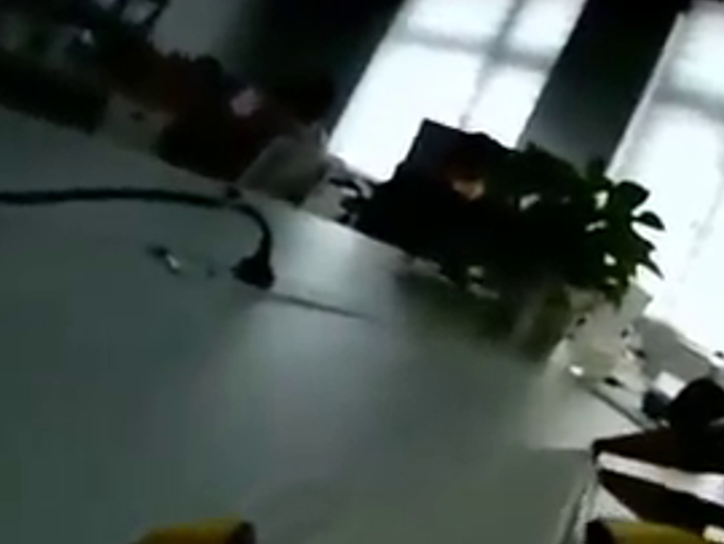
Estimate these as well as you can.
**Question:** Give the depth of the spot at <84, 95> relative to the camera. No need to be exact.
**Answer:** I'd say 264 cm.

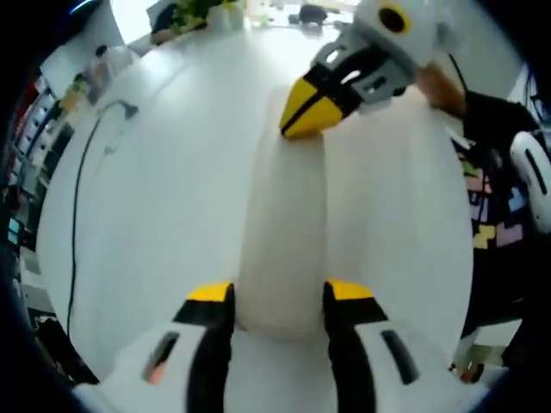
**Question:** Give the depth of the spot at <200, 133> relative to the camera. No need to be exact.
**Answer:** I'd say 19 cm.

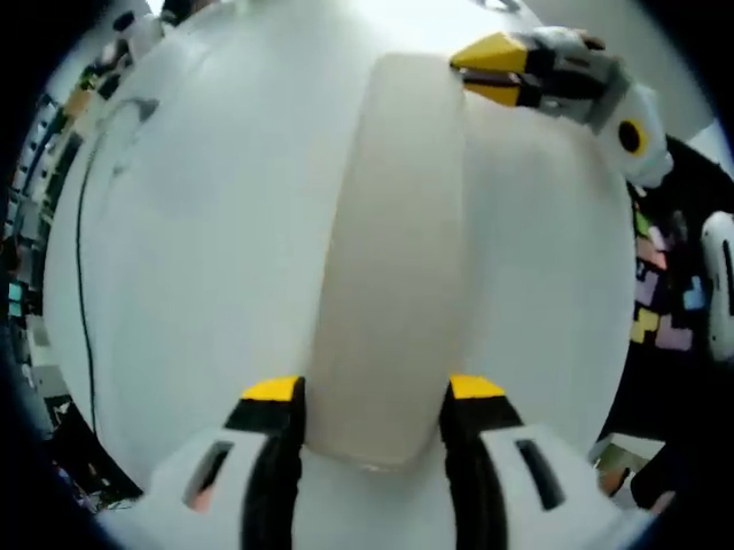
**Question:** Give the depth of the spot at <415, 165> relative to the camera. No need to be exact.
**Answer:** I'd say 9 cm.

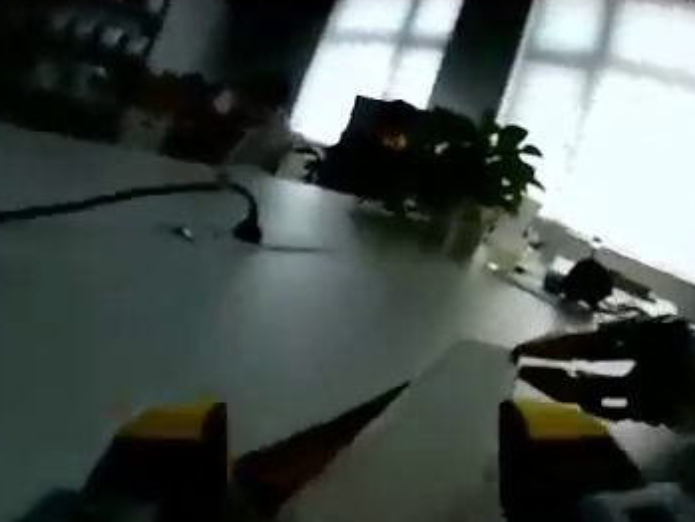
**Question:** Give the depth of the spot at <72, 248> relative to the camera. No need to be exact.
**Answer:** I'd say 30 cm.

